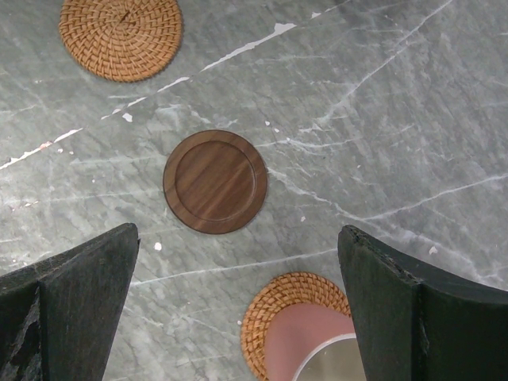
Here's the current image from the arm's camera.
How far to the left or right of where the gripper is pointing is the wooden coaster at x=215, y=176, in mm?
Something like 25 millimeters to the left.
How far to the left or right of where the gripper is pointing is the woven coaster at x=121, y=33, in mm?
Something like 103 millimeters to the left.
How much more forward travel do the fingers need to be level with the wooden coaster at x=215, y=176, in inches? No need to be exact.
5 inches in the pointing direction.
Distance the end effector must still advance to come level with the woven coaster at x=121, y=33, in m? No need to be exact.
Something like 0.20 meters.
